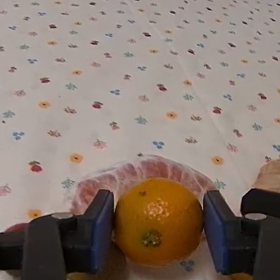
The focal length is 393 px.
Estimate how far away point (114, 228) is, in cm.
14.5
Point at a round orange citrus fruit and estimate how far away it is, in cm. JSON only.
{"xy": [159, 222], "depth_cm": 13.6}
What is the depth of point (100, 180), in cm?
19.2
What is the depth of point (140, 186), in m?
0.150
